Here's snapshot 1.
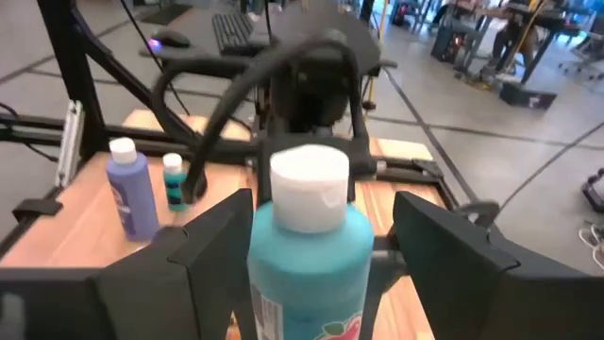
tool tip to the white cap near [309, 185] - 0.016 m.
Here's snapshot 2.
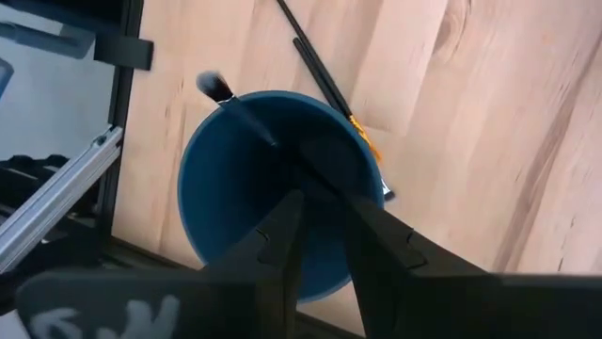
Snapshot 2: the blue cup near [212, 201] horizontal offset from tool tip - Left by 0.048 m.
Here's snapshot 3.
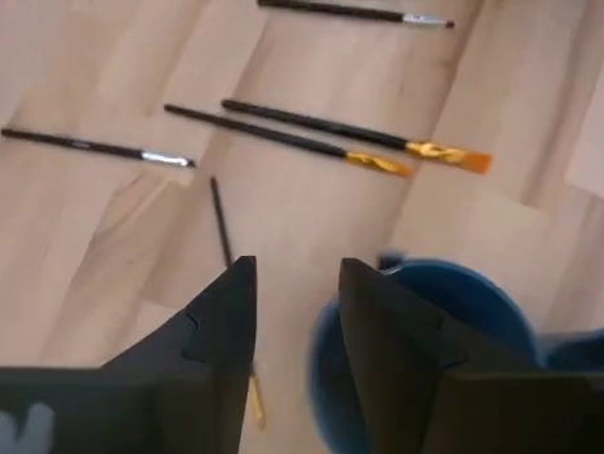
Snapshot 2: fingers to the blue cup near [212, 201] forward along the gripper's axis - 0.023 m.
